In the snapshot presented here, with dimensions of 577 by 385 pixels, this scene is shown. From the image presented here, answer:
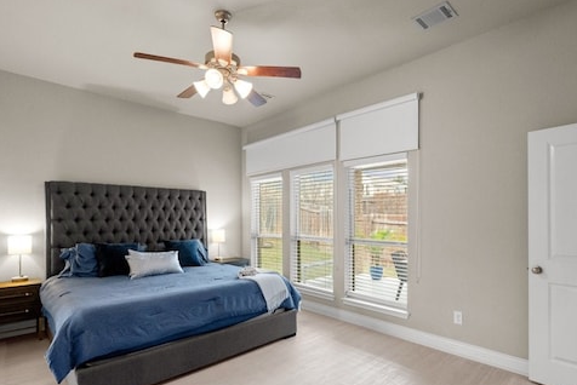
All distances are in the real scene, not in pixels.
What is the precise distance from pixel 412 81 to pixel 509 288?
86.9 inches

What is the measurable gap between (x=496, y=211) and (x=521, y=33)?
1.49 m

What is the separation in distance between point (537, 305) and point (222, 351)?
2627mm

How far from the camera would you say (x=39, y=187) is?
4.09 metres

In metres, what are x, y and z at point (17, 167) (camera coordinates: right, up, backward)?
(-3.04, 0.26, -3.97)

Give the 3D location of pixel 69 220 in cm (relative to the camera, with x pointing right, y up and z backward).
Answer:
(-259, -35, -411)

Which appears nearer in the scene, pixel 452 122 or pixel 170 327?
pixel 170 327

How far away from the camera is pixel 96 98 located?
454 centimetres

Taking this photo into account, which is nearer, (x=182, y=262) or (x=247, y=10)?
(x=247, y=10)

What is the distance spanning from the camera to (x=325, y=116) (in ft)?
14.6

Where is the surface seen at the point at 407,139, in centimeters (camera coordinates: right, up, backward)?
(126, 54, -348)

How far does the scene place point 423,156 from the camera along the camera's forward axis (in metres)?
3.38

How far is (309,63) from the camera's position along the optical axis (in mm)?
3637

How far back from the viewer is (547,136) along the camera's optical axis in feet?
8.13

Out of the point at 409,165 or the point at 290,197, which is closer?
the point at 409,165

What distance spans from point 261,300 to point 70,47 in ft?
9.92

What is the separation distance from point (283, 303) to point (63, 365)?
1883 millimetres

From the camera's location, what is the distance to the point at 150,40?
127 inches

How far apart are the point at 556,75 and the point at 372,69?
1703 millimetres

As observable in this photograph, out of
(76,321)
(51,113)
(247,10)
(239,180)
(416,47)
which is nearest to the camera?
(76,321)

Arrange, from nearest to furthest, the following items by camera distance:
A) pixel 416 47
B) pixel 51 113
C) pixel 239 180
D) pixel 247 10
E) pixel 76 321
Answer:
pixel 76 321, pixel 247 10, pixel 416 47, pixel 51 113, pixel 239 180

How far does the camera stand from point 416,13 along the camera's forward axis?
9.02 ft

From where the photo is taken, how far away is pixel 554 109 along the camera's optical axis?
8.43 ft
